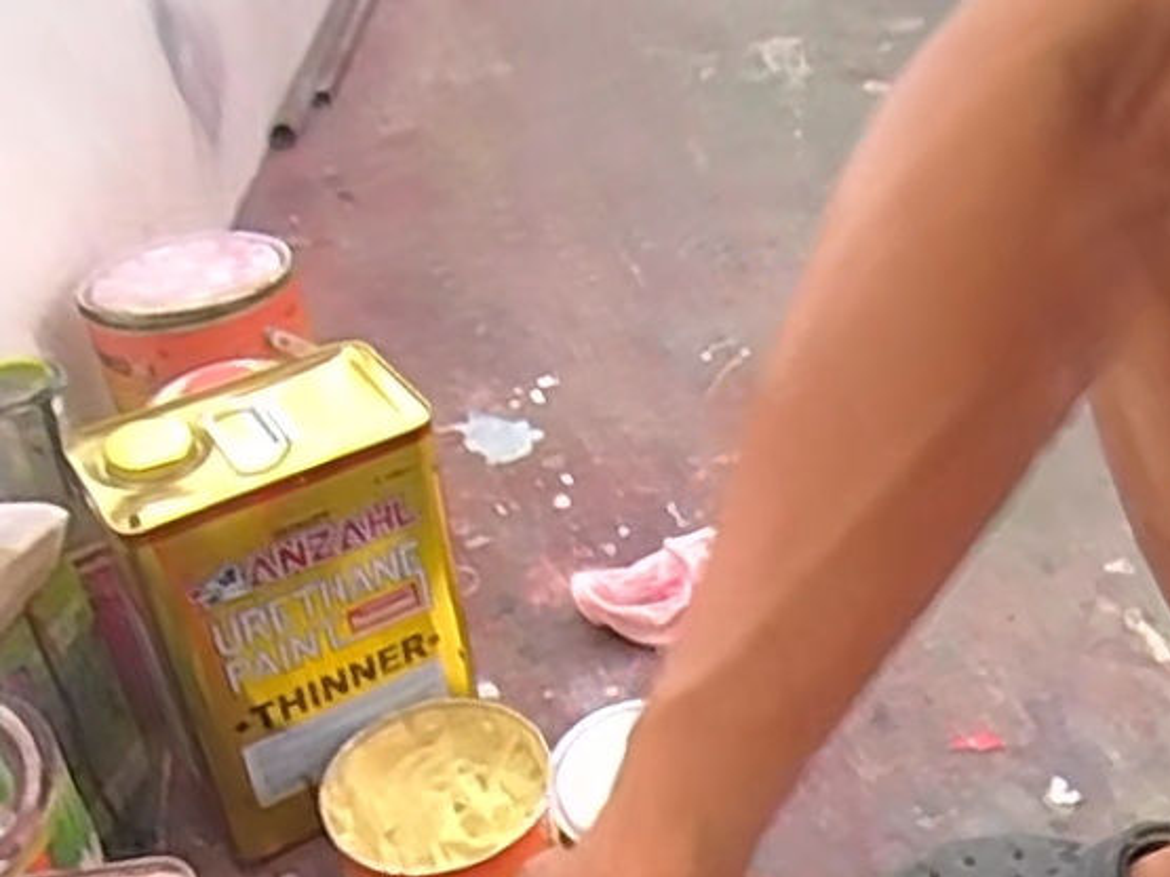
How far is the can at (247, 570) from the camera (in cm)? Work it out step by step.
Edge pixels: (125, 413), (309, 838)
True size ≈ 26.3 cm
Size in pixels = √((309 − 125)² + (838 − 413)²) = 463 px
Focal length ≈ 1350 px
Distance from the camera = focal length × true size / size in pixels = 1350 × 26.3 / 463 = 76.7 cm
